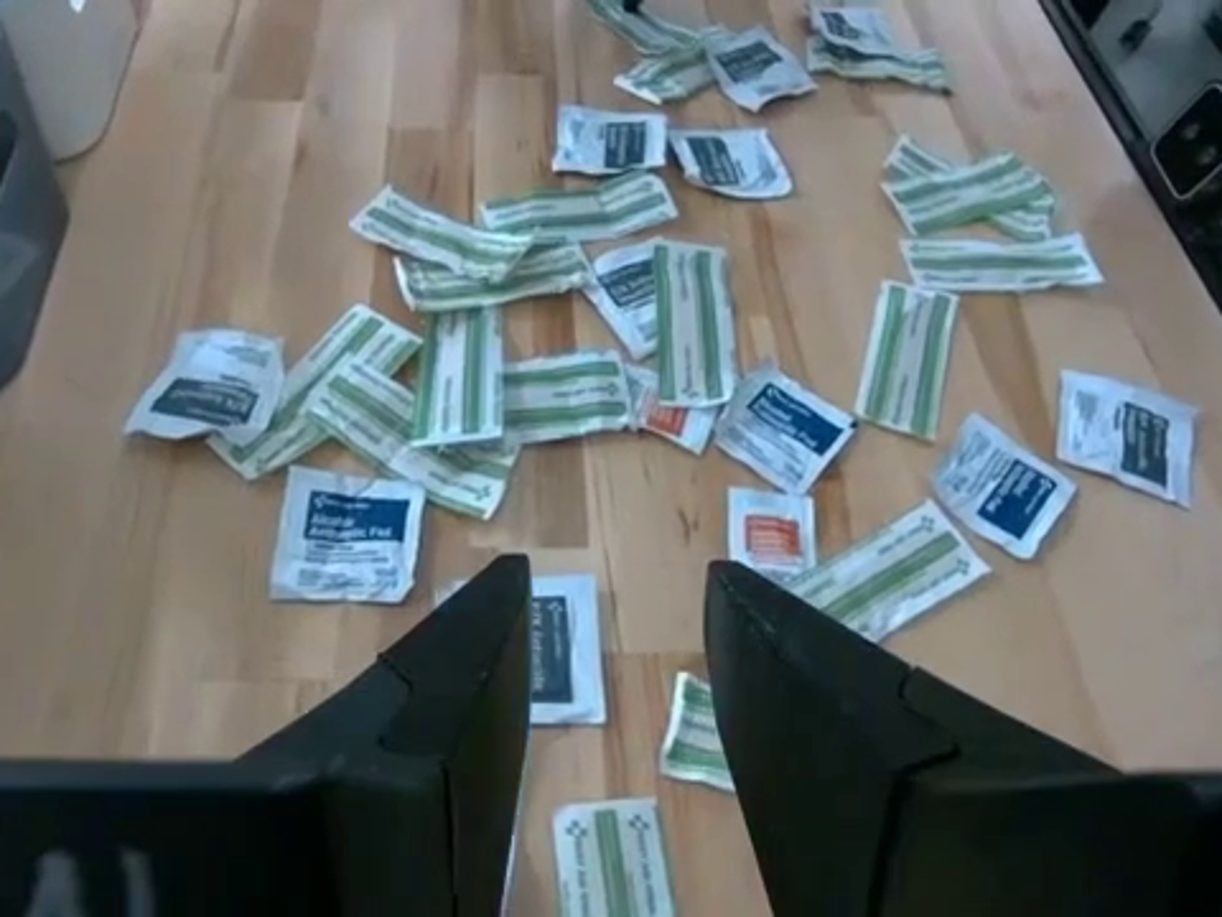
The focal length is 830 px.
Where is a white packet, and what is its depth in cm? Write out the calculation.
Pixel: (1001, 487)
Edge pixels: (947, 451), (1053, 526)
Size in pixels = sqrt((1053 - 947)^2 + (526 - 451)^2) = 130 px
True size: about 4.9 cm
Distance = focal length * true size / size in pixels = 830 * 4.9 / 130 = 31.3 cm
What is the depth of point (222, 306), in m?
0.34
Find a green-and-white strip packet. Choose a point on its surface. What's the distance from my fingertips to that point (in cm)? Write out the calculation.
Where the fingertips would meet: pixel (634, 609), depth: about 11.0 cm
Green-and-white strip packet: pixel (905, 365), depth: about 35.7 cm
Ahead = object depth - fingertip depth = 35.7 - 11.0 = 24.7 cm
Right of the fingertips: about 14.1 cm
Down from the fingertips: about -6.2 cm
Total distance = sqrt(ahead^2 + right^2 + down^2) = sqrt(24.7^2 + 14.1^2 + (-6.2)^2) = 29.1 cm
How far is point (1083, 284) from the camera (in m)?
0.39
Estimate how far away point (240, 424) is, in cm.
31.1
